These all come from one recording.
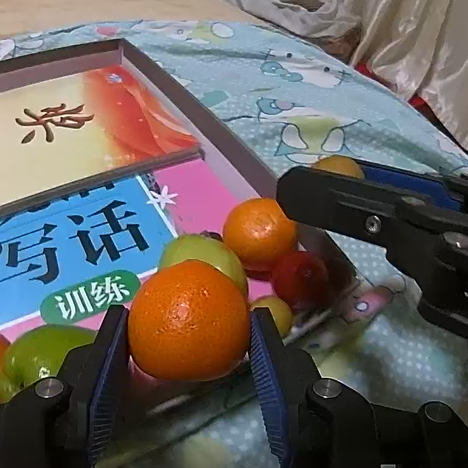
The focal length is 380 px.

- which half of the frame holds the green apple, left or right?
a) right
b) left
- b)
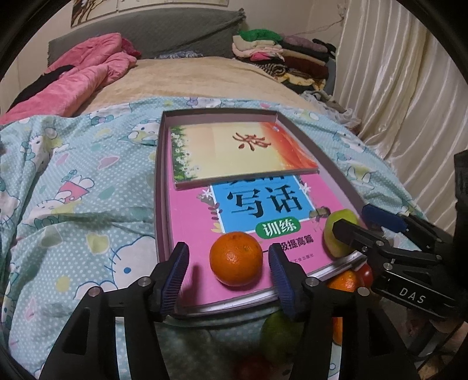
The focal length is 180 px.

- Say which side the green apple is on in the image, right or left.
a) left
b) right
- b)
